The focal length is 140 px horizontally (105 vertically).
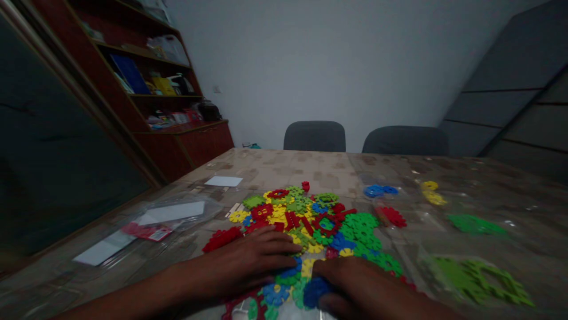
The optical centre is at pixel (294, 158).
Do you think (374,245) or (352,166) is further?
(352,166)

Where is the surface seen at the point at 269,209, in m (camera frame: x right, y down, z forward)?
(-0.064, 0.172, 0.352)

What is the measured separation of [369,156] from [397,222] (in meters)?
0.455

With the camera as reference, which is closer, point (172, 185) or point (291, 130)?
point (172, 185)

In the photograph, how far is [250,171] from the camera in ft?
1.808

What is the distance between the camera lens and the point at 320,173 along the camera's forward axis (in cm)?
54.2

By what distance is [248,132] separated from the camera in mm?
1717

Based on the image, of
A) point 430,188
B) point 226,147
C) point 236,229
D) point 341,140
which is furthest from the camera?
point 226,147

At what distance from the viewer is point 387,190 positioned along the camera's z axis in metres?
0.426

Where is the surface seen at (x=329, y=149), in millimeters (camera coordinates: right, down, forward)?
(231, -73, 928)

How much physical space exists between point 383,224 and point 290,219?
8.18 inches

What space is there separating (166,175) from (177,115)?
82.8cm

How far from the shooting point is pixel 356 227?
303mm

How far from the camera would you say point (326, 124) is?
3.055ft

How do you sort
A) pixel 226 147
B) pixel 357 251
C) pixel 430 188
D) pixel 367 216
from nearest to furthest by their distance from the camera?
pixel 357 251 < pixel 367 216 < pixel 430 188 < pixel 226 147

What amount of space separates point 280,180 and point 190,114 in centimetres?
174.9

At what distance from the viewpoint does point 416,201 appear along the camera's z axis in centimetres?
38.6

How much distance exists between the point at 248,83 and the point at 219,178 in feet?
4.827

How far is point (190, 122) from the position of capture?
4.906 feet

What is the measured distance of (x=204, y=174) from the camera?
0.534 metres

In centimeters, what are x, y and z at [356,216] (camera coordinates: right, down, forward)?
(14.4, 18.1, 32.7)

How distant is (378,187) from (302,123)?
2.246ft

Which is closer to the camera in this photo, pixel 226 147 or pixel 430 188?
pixel 430 188
